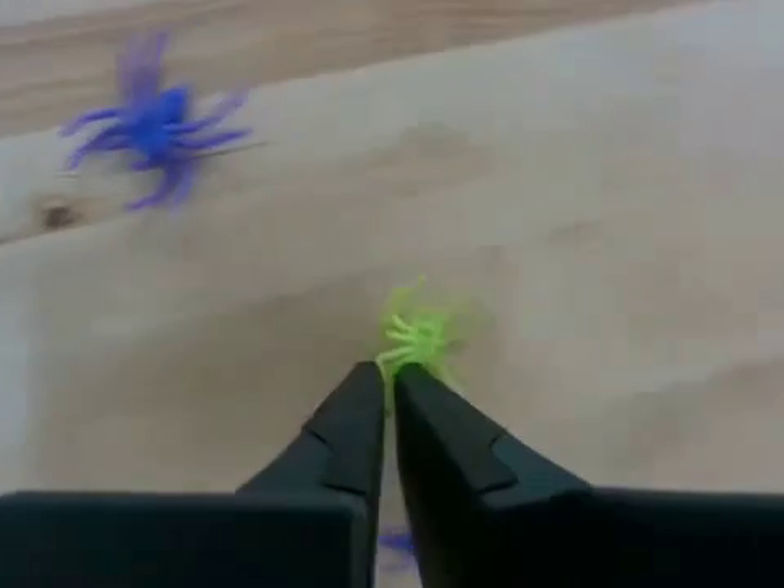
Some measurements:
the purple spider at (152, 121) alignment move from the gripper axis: Left: 4.7 centimeters and up: 5.3 centimeters.
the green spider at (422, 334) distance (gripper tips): 1.4 centimeters.
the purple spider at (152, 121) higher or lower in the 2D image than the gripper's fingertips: Higher.
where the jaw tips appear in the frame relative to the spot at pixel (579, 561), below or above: Above.
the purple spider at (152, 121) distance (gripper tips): 7.2 centimeters.
